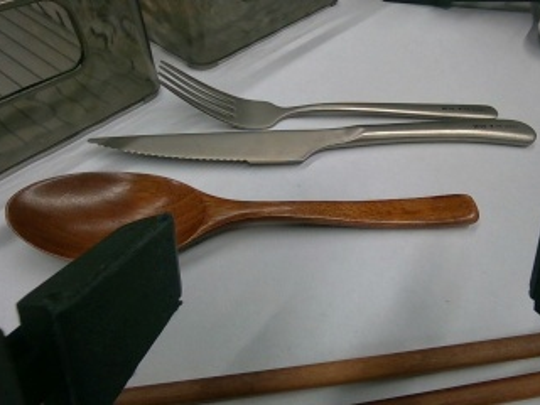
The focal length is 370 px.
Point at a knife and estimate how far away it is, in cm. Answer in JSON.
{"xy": [253, 147], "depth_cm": 17.6}
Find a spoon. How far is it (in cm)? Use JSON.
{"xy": [68, 210], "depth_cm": 12.8}
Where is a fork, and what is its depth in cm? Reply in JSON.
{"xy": [248, 113], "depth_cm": 19.3}
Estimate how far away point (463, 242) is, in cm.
16.0
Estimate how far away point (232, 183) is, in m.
0.166
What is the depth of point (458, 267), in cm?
15.2
